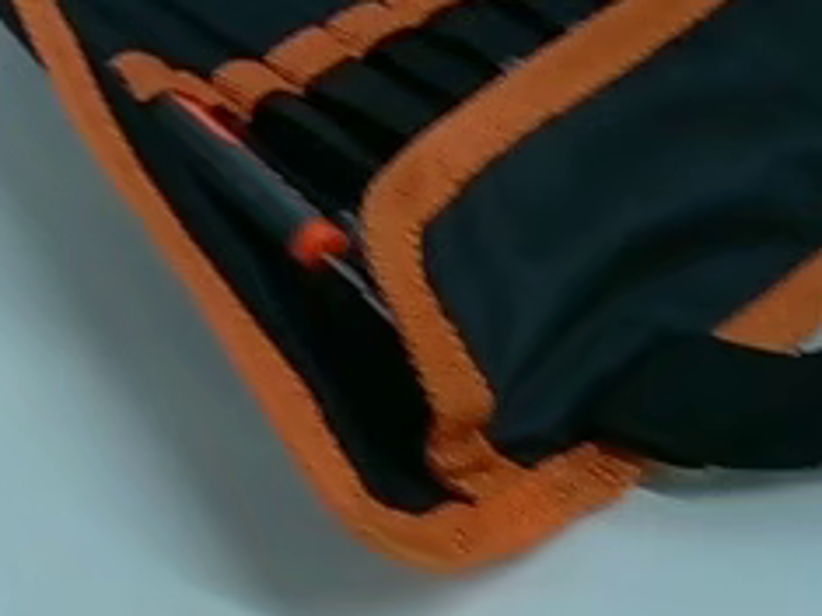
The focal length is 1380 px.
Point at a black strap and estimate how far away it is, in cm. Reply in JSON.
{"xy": [697, 397], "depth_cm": 19.7}
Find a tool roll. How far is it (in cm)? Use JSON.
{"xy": [613, 64], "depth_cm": 22.9}
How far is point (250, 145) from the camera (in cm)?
22.0
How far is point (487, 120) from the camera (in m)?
0.217
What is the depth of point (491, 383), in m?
0.194
